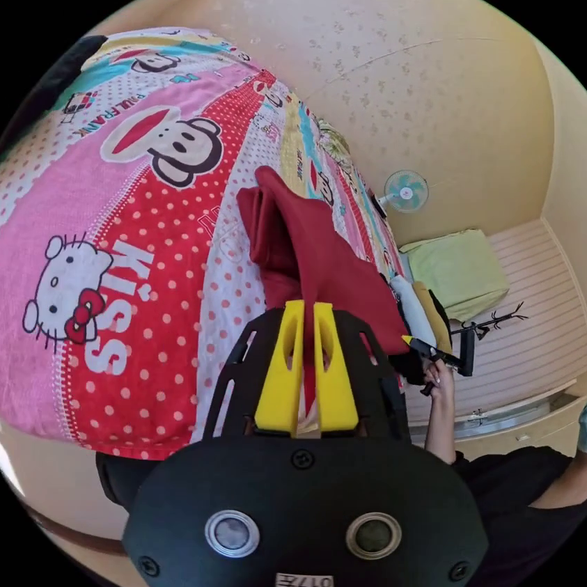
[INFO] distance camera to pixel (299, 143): 587 millimeters
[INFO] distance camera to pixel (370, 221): 1030 millimeters
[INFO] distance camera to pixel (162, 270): 155 millimeters
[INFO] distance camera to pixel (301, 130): 676 millimeters
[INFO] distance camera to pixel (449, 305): 1748 millimeters
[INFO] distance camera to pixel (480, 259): 1655 millimeters
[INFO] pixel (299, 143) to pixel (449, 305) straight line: 2167 millimeters
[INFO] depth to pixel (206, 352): 163 millimeters
